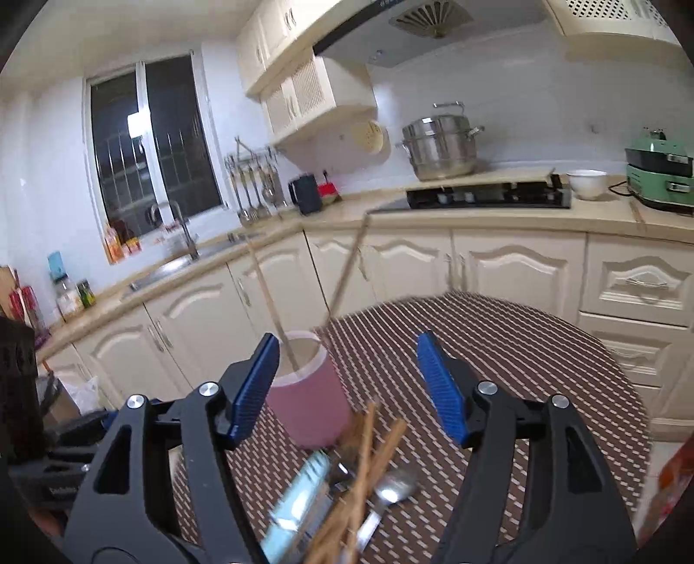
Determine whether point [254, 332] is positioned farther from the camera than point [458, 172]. Yes.
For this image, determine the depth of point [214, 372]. 1063 mm.
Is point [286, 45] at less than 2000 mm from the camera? Yes.
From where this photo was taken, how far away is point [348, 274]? 1114 mm.
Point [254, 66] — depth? 1286 mm.
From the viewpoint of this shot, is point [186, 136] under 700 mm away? No.
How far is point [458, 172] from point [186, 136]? 1647 mm.
